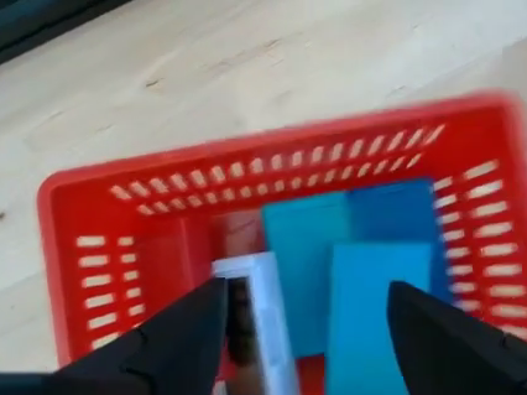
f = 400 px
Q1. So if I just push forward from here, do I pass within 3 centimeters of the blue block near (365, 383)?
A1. no

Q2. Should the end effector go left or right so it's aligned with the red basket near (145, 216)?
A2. left

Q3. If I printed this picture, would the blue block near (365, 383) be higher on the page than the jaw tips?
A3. no

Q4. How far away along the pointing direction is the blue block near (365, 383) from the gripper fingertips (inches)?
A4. 0.7 inches

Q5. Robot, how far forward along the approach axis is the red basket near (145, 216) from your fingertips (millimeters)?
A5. 60 millimeters

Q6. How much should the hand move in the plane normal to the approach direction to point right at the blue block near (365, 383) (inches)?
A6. right 1.0 inches; down 1.8 inches

